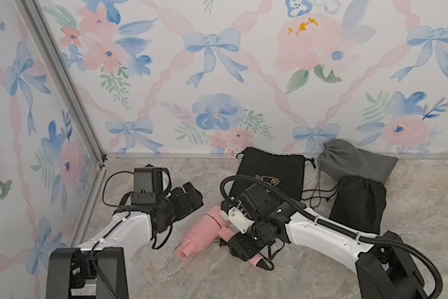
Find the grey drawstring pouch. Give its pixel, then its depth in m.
(339, 158), 1.127 m
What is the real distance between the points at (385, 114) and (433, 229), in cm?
35.9
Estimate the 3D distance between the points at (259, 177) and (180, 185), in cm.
31.2
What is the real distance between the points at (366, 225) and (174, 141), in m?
0.644
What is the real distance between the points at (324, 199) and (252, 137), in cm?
29.7
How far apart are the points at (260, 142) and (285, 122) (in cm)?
10.7
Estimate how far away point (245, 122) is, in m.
1.171
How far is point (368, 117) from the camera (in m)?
1.153
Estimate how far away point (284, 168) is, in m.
1.194
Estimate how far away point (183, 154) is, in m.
1.248
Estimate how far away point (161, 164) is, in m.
1.213
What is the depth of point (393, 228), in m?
1.068
